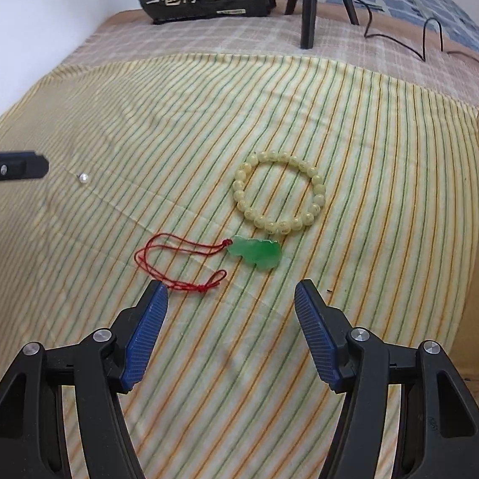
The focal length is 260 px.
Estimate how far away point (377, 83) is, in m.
0.196
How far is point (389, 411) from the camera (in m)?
0.090
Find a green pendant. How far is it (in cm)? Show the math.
Pixel: (255, 252)
Edge pixels: (227, 250), (281, 256)
Size in pixels = sqrt((281 - 227)^2 + (256 - 250)^2) = 54 px
Actual size: about 3.1 cm
Distance = focal length * actual size / size in pixels = 260 * 3.1 / 54 = 14.9 cm
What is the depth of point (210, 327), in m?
0.132
